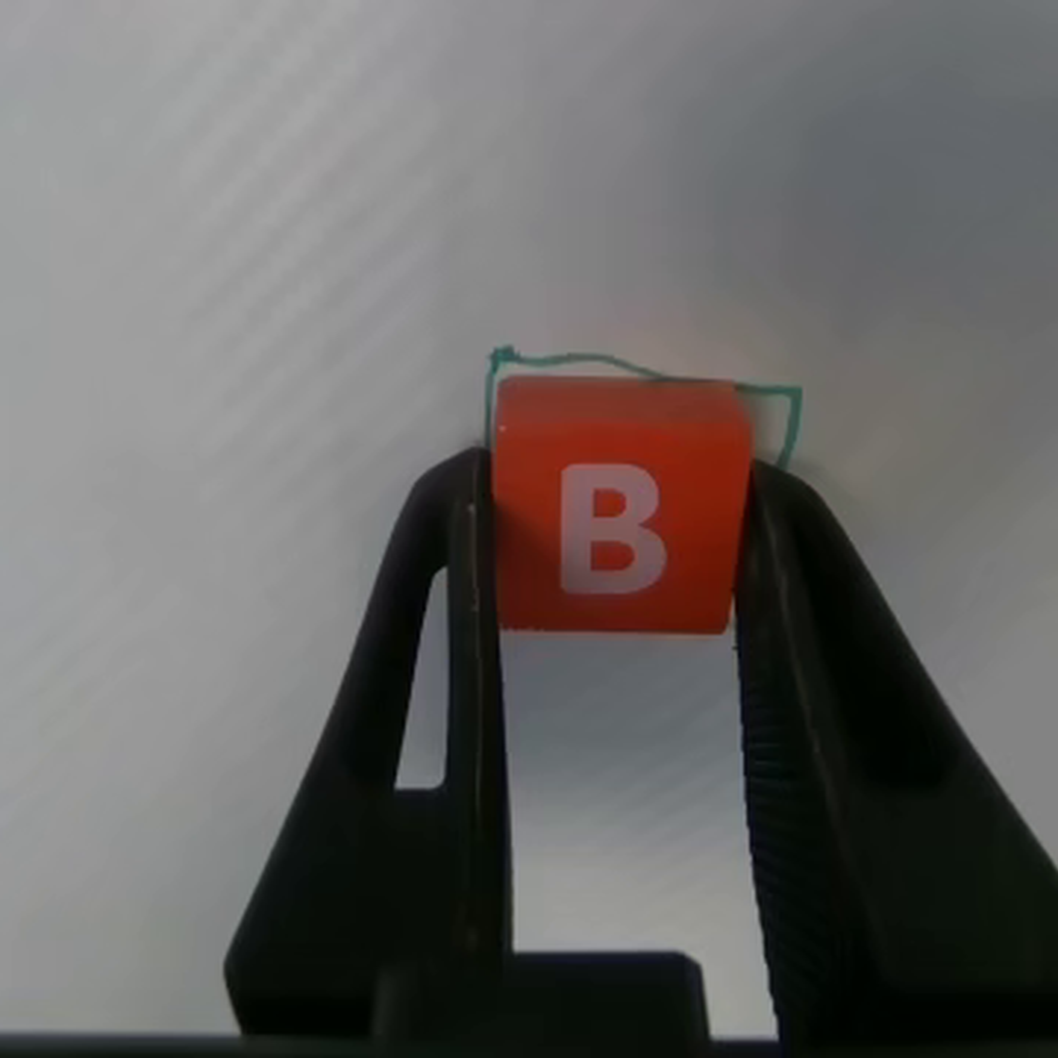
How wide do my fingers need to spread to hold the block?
approx. 2.9cm
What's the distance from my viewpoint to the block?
approx. 11.1cm
